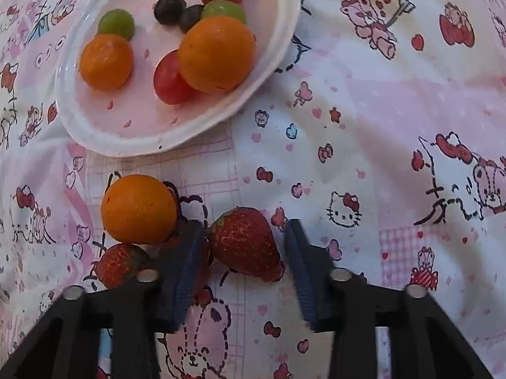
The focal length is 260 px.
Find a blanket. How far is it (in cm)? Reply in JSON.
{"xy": [381, 101], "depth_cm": 11.7}
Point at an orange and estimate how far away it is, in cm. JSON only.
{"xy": [139, 209], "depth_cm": 12.0}
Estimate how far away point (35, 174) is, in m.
0.17
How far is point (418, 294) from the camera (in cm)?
6.2
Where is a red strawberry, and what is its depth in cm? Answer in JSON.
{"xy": [244, 246], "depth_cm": 11.0}
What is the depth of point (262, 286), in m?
0.12
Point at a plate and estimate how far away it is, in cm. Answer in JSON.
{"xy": [95, 131], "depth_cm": 15.4}
